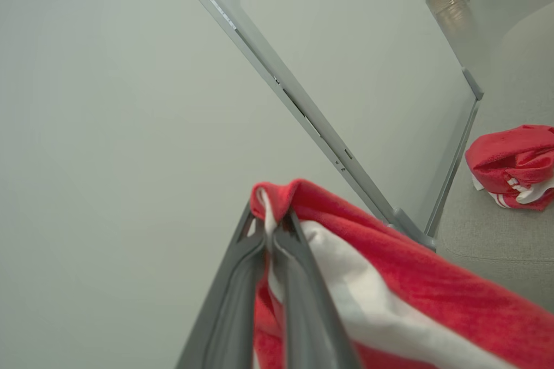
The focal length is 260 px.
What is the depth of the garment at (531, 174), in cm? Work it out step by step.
Real size ≈ 13.0 cm
Opposite edges: (530, 208), (533, 125)
Size in the image = √((533 − 530)² + (208 − 125)²) = 83 px
Depth = focal length × real size / size in the image = 260 × 13.0 / 83 = 40.7 cm
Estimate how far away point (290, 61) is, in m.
0.700
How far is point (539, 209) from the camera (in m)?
0.394
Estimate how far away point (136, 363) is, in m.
0.428
